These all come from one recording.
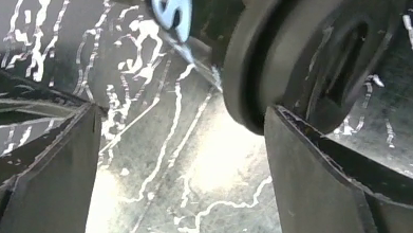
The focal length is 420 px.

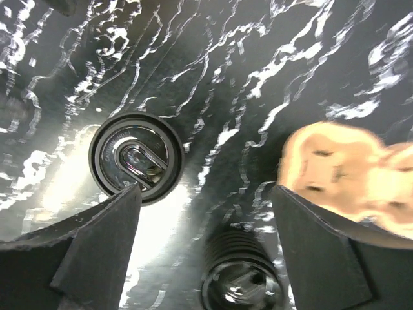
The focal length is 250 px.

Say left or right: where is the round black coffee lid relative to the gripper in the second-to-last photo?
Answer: Right
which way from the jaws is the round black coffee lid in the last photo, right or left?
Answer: Left
